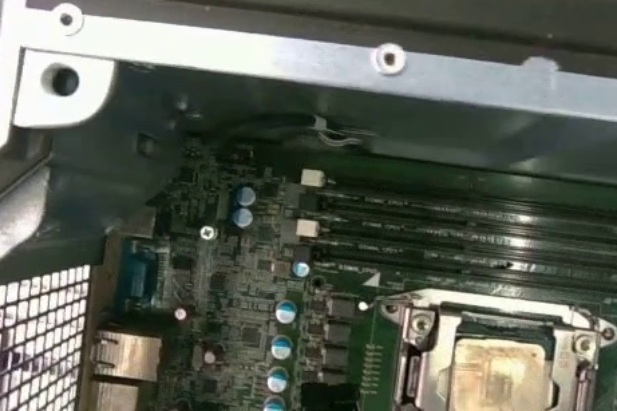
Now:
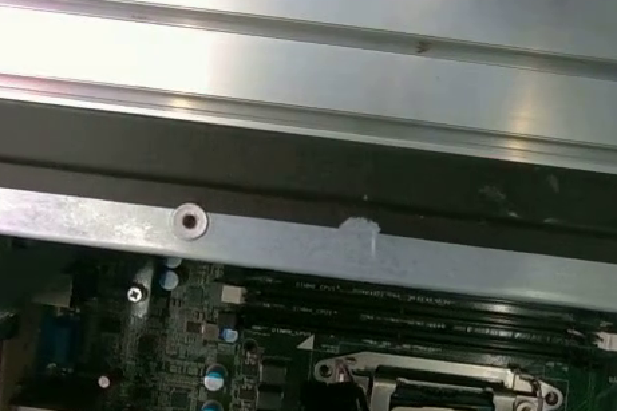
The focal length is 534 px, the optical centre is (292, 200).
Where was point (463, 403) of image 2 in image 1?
[525, 336]
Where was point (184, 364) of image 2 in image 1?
[254, 301]
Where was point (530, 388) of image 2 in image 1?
[588, 324]
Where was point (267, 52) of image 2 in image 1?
hidden
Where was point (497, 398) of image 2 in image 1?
[557, 332]
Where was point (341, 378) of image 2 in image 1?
[407, 313]
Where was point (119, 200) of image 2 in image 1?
[326, 40]
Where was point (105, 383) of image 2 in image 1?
[181, 315]
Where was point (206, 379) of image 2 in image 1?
[278, 312]
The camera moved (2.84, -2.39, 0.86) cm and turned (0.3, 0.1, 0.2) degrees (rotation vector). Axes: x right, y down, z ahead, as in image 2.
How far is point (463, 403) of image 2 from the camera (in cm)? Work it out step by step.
In image 1: (525, 336)
Lens distortion: small
Without the rotation = (525, 336) rotated by (-0.3, -0.1, -0.2) degrees = (525, 338)
Shift in y = 338 - 403 = -65 px
Pixels from centre = 338 - 200 = 138 px
Depth = (focal length * move down - pixels from centre * move ahead) / shift = (534 * (-2.39) - 138 * 0.86) / (-65) = (-1276.26 - 118.68) / (-65) = -1394.94 / (-65) = 21.5 cm
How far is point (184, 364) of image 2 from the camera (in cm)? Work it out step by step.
In image 1: (254, 301)
Lens distortion: small
Without the rotation = (254, 301) rotated by (-0.3, -0.1, -0.2) degrees = (253, 304)
Shift in x = 253 - 184 = 69 px
Pixels from centre = 253 - 292 = -39 px
Depth = (focal length * move right - pixels from centre * move ahead) / shift = (534 * 2.84 - (-39) * 0.86) / 69 = (1516.56 - (-33.54)) / 69 = 1550.1 / 69 = 22.5 cm
